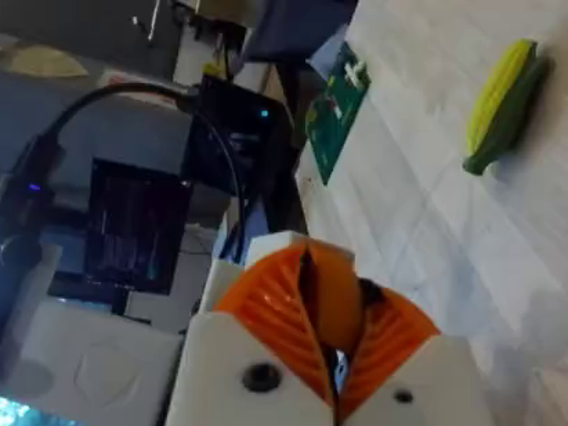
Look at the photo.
Give the depth of the yellow-green vegetable relative to the camera. [mm] Format: JSON
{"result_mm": 327}
I'm curious how long the yellow-green vegetable is. [mm] Format: JSON
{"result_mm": 91}
Is the yellow-green vegetable small enough across to fit a 80 millimeters opening? Format: JSON
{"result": true}
